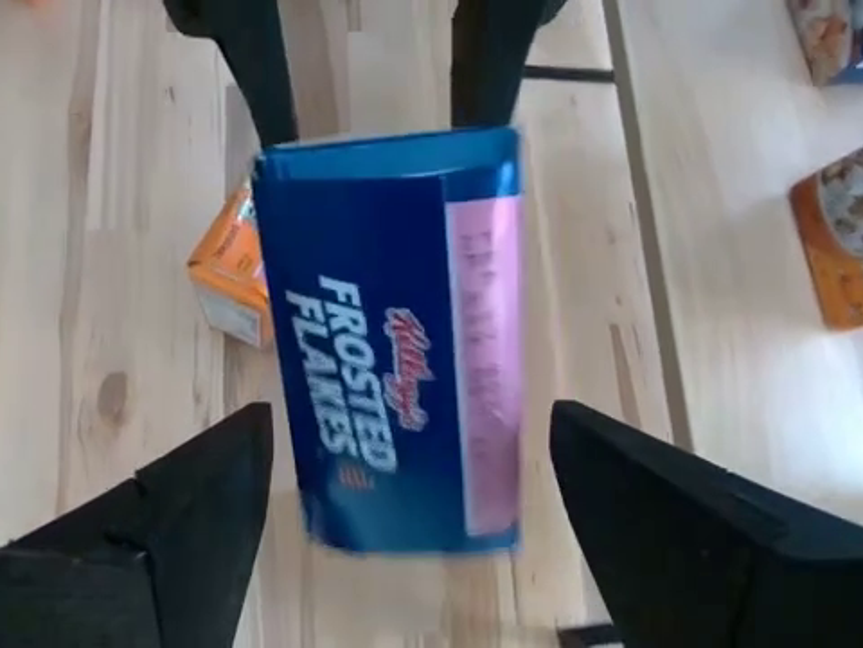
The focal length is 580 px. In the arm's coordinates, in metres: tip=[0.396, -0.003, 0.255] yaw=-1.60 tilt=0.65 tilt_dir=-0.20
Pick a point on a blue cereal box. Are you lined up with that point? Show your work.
Blue cereal box: at (385, 213)
Going straight down, the gripper lands at: (421, 424)
Gap right in the image ≈ -0.012 m
Gap up in the image ≈ 0.025 m
Image right, in the arm's axes = (cos(yaw), sin(yaw)) = (cos(-1.60), sin(-1.60)) = (-0.029, -1.000)
Image up, in the arm's axes = (-sin(yaw), cos(yaw)) = (1.000, -0.029)
Move = gap right × image right + gap up × image up = -0.012 × (-0.029, -1.000) + 0.025 × (1.000, -0.029) = (0.025, 0.011) m
Target = tip + move = (0.396, -0.003) + (0.025, 0.011) = (0.421, 0.008) m
Length of the move = √(0.025² + 0.011²) = 0.027 m
Lined up (within 0.02 m)? 0.027 ≥ 0.02, so no
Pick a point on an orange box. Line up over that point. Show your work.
Orange box: at (227, 267)
Going straight down, the gripper lands at: (421, 424)
Gap right in the image ≈ -0.053 m
Gap up in the image ≈ 0.081 m
Image right, in the arm's axes = (cos(yaw), sin(yaw)) = (cos(-1.60), sin(-1.60)) = (-0.029, -1.000)
Image up, in the arm's axes = (-sin(yaw), cos(yaw)) = (1.000, -0.029)
Move = gap right × image right + gap up × image up = -0.053 × (-0.029, -1.000) + 0.081 × (1.000, -0.029) = (0.083, 0.051) m
Target = tip + move = (0.396, -0.003) + (0.083, 0.051) = (0.479, 0.048) m
Length of the move = √(0.083² + 0.051²) = 0.097 m
Lined up to begin with (within 0.02 m)? 0.097 ≥ 0.02, so no
